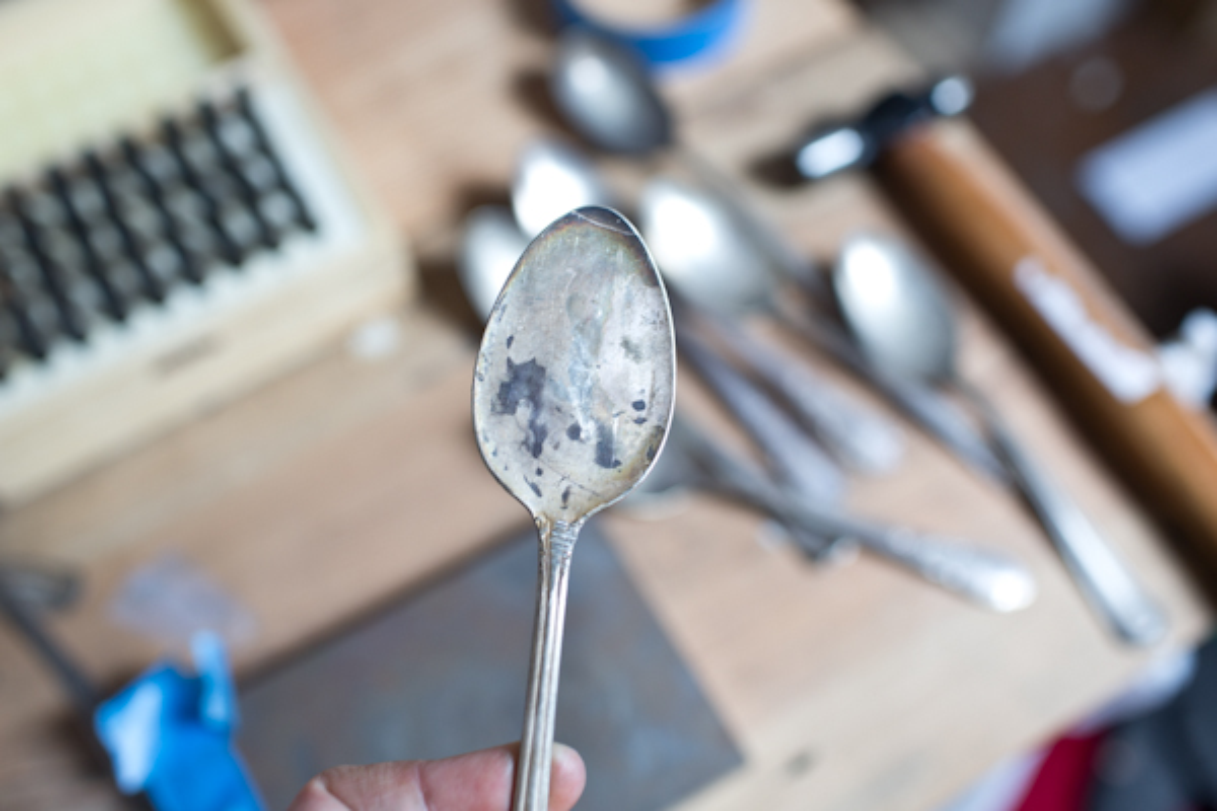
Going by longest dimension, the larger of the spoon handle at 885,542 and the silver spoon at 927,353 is the silver spoon.
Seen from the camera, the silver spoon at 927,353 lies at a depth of 0.33 m.
